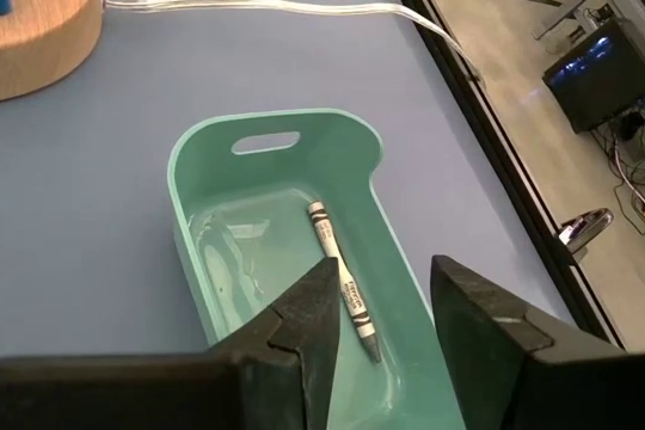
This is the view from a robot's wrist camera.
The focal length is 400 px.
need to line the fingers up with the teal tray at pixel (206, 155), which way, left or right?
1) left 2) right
1
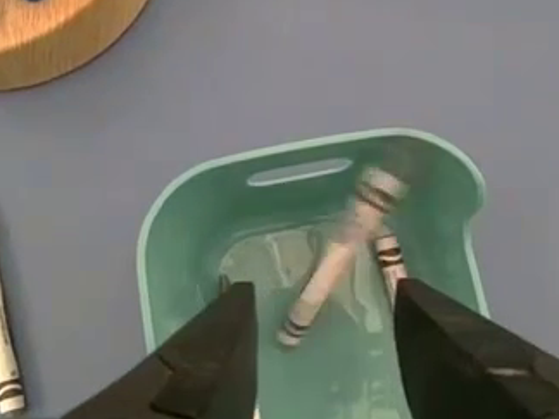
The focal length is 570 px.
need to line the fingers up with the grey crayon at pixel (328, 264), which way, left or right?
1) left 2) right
2
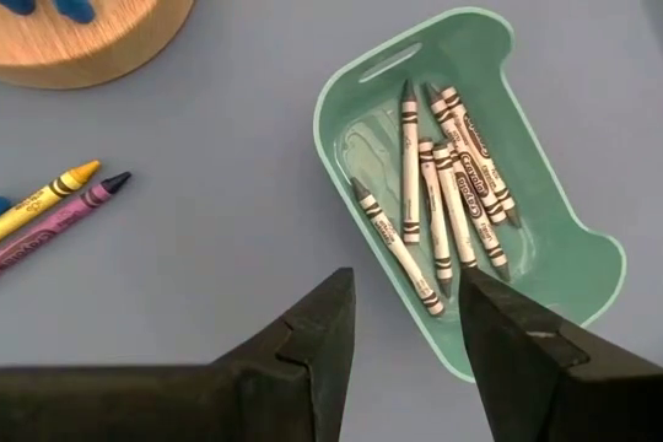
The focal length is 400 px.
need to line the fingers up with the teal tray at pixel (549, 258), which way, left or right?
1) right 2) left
1
